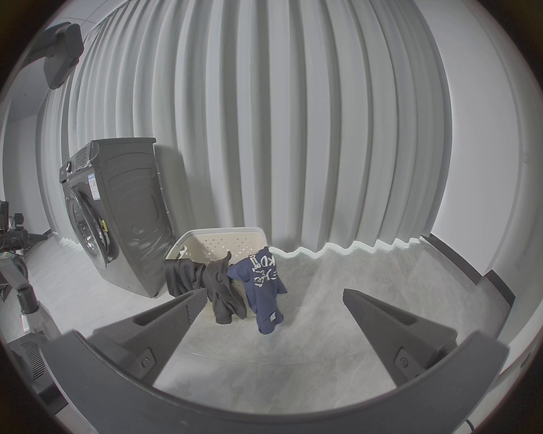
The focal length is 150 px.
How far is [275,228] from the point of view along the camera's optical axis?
3.304 ft

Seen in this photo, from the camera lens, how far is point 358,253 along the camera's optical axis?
994 mm

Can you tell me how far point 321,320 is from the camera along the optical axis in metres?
0.567

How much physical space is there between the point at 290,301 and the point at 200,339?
456 millimetres

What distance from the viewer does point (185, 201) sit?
3.092ft

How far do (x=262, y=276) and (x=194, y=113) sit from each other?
93.8cm

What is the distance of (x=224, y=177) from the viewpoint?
0.823 m

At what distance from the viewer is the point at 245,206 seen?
94.7 cm

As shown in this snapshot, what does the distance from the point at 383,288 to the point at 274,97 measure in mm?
1257

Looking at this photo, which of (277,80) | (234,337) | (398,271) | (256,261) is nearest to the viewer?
(256,261)

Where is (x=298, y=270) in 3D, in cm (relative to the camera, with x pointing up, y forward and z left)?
(-33.2, 88.1, -16.5)

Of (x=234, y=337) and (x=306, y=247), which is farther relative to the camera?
(x=306, y=247)

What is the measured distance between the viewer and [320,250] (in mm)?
1048

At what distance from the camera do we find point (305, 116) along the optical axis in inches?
29.12

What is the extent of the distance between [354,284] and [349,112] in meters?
1.005

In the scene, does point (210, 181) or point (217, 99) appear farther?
point (210, 181)

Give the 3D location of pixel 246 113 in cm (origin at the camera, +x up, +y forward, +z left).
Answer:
(56.4, 69.6, 13.6)

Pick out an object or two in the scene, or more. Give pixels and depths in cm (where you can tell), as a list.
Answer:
- navy printed garment (262, 282): 43.4 cm
- dark grey washing machine (121, 209)
- black garment (206, 280): 42.9 cm
- cream laundry basket (218, 241): 68.4 cm
